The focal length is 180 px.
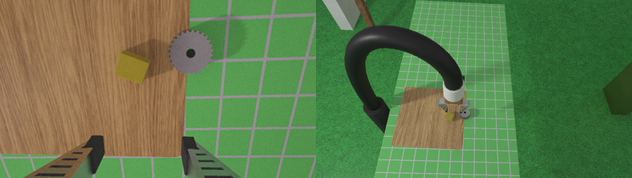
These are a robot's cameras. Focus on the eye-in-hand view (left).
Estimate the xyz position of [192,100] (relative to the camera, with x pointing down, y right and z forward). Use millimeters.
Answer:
(16, 45, 228)

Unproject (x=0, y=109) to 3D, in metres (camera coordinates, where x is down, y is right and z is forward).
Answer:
(0.028, -0.218, 0.242)

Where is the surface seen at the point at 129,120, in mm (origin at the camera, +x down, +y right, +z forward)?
(43, -40, 240)

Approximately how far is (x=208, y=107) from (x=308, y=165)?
17.6cm

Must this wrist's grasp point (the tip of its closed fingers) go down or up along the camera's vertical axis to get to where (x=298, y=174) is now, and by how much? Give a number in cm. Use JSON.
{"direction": "down", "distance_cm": 9.3}

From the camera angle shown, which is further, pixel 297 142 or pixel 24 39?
pixel 297 142

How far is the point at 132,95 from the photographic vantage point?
22.8cm

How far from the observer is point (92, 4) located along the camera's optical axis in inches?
7.61

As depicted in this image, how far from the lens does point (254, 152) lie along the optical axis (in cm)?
25.0

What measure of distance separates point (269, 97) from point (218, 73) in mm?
74

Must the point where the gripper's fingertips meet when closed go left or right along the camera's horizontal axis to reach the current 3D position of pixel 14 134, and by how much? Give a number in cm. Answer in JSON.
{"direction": "left", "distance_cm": 19.9}

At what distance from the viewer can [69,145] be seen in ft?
0.846

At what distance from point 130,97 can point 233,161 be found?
178 millimetres

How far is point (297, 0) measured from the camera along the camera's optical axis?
0.607 ft

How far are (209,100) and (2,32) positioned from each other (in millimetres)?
264

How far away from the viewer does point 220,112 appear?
0.759ft

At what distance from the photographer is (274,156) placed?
25.2 cm

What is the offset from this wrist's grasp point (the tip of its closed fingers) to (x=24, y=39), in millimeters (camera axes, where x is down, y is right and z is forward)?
(-93, -149, 100)

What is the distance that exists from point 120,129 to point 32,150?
141 millimetres

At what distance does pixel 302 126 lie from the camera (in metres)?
0.234

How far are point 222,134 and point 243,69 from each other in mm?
94

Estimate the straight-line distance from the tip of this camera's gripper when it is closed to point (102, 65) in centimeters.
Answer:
13.8

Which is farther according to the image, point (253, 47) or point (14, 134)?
point (14, 134)

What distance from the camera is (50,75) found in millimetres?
223
